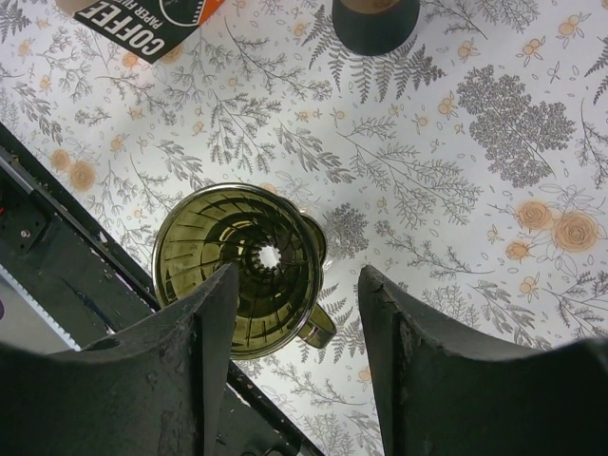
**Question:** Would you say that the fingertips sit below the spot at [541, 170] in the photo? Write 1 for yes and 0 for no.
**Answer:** 1

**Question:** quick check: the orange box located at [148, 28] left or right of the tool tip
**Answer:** left

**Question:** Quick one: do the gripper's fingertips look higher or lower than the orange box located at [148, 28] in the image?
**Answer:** lower

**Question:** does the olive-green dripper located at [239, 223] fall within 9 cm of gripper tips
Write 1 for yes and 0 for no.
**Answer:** 0

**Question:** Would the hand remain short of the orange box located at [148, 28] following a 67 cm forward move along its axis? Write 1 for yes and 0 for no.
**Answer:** 0

